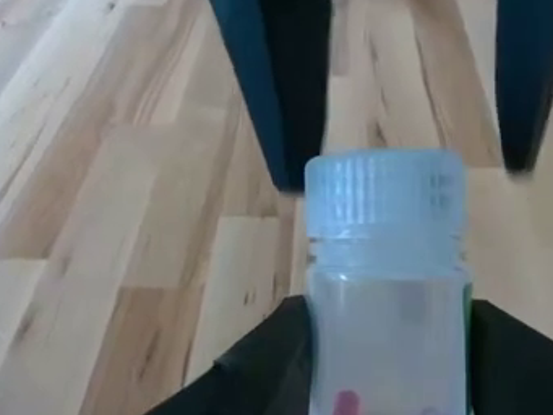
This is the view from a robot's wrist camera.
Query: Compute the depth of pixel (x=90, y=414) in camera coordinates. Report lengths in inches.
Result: 9.4 inches
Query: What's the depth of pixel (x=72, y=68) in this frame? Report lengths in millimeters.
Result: 436 millimeters
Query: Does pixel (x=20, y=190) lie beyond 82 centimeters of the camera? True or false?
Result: False
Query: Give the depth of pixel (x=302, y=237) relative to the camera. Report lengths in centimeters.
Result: 29.7 centimeters
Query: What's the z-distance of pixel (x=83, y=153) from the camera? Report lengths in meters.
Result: 0.364 meters
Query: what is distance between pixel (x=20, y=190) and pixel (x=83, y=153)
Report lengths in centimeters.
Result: 4.4 centimeters
